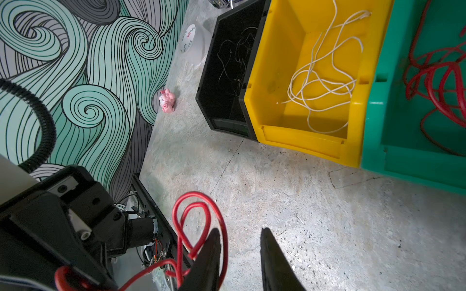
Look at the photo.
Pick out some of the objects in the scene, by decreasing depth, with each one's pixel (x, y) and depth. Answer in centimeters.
pink toy figurine: [167, 99]; 50.2 cm
white tape roll: [194, 43]; 42.5 cm
black wire: [246, 43]; 31.0 cm
black plastic bin: [237, 35]; 29.5 cm
yellow plastic bin: [292, 28]; 21.4 cm
white cable: [334, 88]; 20.2 cm

